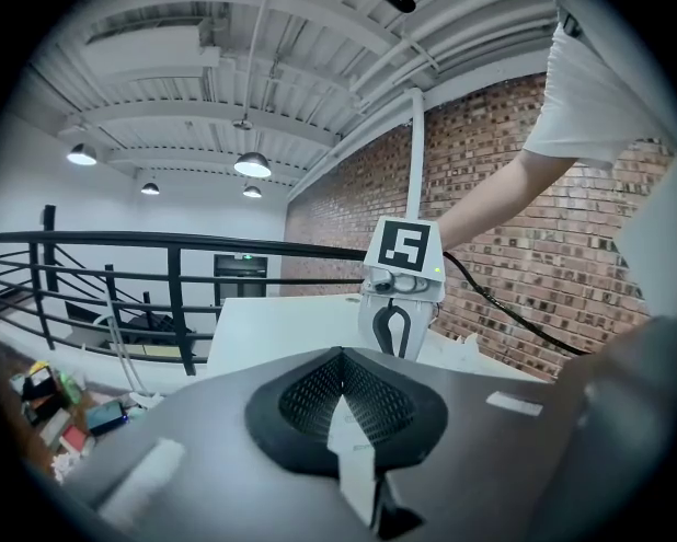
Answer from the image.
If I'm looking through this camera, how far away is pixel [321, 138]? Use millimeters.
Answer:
~2392 mm
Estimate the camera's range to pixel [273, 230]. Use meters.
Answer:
~5.491 m
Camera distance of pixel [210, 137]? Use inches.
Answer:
~94.2 in
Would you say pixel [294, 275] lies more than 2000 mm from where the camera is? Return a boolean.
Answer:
True
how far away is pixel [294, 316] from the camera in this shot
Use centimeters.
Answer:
~50.7 cm
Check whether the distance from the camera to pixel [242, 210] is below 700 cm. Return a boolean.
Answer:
True
